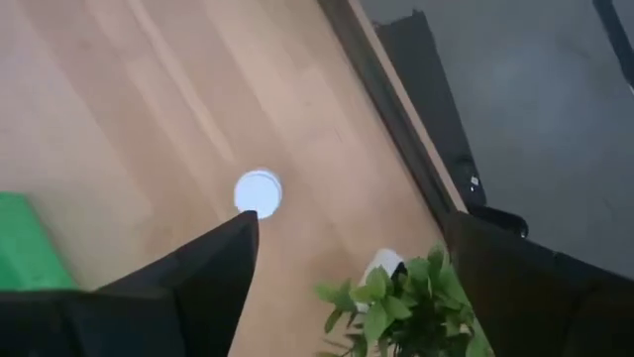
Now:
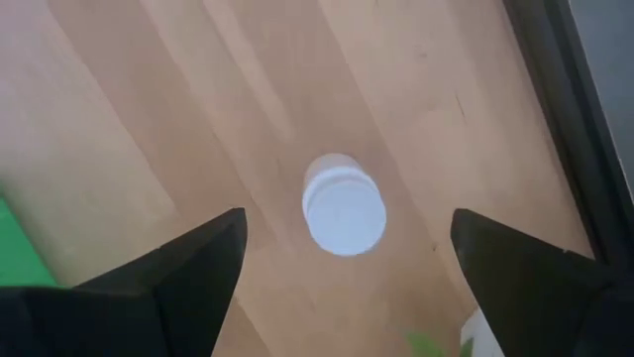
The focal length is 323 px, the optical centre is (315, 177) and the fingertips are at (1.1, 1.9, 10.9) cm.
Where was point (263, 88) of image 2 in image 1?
[211, 127]
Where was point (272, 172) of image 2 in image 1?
[220, 182]
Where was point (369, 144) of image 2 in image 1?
[281, 159]
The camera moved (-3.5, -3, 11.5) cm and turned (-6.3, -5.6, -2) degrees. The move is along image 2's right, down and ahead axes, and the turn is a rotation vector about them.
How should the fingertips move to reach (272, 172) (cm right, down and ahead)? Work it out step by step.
Match in image 1: (220, 182)
Lens distortion: small
With the camera's turn undone = (220, 182) rotated by (6.3, 5.6, 2) degrees = (254, 144)
Disparity in y = 144 - 172 = -28 px
Pixels from centre = 144 - 177 = -33 px
Depth = (focal length * move down - pixels from centre * move ahead) / disparity = (323 * (-3) - (-33) * 11.5) / (-28) = (-969 - (-379.5)) / (-28) = -589.5 / (-28) = 21.1 cm
Right of the camera = (x - centre x) * depth / focal length = (272 - 315) * 21.1 / 323 = -2.8 cm
Down from the camera = (y - centre y) * depth / focal length = (172 - 177) * 21.1 / 323 = -0.3 cm
From the fingertips = (right, down, depth) - fingertips = (-2.8, -0.3, 21.1) - (1.1, 1.9, 10.9) = (-3.9, -2.2, 10.2) cm
Between the fingers? no
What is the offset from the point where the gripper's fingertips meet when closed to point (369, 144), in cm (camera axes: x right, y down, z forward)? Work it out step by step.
Match in image 1: (281, 159)
Lens distortion: small
With the camera's turn undone = (281, 159) rotated by (6.3, 5.6, 2) degrees = (314, 123)
Disparity in x = 314 - 369 = -55 px
Pixels from centre = 314 - 315 = -1 px
Depth = (focal length * move right - pixels from centre * move ahead) / disparity = (323 * (-3.5) - (-1) * 11.5) / (-55) = (-1130.5 - (-11.5)) / (-55) = -1119 / (-55) = 20.3 cm
Right of the camera = (x - centre x) * depth / focal length = (369 - 315) * 20.3 / 323 = 3.4 cm
Down from the camera = (y - centre y) * depth / focal length = (144 - 177) * 20.3 / 323 = -2.1 cm
From the fingertips = (right, down, depth) - fingertips = (3.4, -2.1, 20.3) - (1.1, 1.9, 10.9) = (2.3, -4.0, 9.4) cm
Between the fingers? no
